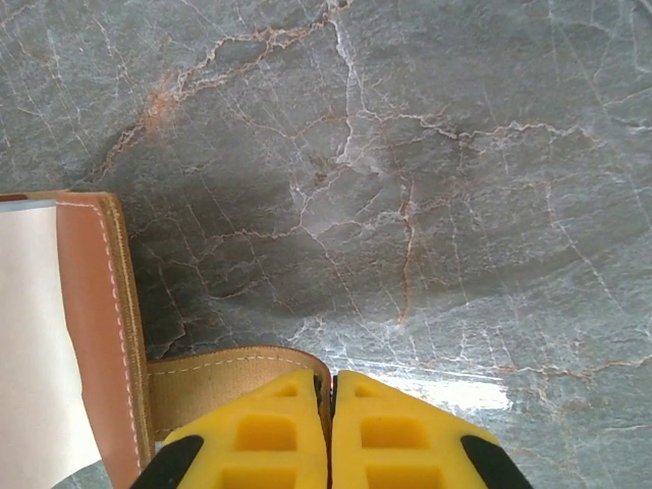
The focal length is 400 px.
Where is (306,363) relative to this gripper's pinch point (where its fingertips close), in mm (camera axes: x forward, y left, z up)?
(19, 7, 1)

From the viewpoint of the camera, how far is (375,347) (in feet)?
0.417

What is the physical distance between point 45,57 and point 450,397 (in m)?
0.174

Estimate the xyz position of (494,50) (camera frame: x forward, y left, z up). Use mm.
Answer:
(104, -43, 50)

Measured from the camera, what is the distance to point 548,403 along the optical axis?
0.390ft

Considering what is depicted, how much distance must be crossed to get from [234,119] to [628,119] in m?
0.108

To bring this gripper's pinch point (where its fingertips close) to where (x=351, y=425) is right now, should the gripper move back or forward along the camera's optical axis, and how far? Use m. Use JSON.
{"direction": "back", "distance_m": 0.026}

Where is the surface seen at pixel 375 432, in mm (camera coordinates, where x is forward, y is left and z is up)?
(72, -8, -35)

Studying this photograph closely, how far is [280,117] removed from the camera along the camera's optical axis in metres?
0.119

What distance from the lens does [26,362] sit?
0.378 feet

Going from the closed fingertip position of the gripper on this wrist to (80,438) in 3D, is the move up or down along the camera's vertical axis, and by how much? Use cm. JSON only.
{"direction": "down", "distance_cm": 2.9}

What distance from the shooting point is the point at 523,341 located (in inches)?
4.60

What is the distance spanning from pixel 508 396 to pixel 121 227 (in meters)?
0.120

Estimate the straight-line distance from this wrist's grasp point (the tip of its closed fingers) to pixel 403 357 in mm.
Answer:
40

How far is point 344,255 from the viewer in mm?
123

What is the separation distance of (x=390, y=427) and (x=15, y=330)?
109mm

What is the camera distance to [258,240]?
0.129 metres

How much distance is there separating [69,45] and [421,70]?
0.114 m

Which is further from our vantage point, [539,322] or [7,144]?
[7,144]

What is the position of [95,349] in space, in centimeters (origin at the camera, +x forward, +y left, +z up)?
(11.0, 6.6, -3.0)

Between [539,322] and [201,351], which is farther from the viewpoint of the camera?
[201,351]

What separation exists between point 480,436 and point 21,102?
0.171m

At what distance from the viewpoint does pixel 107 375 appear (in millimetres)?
109

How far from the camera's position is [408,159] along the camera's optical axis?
114 mm
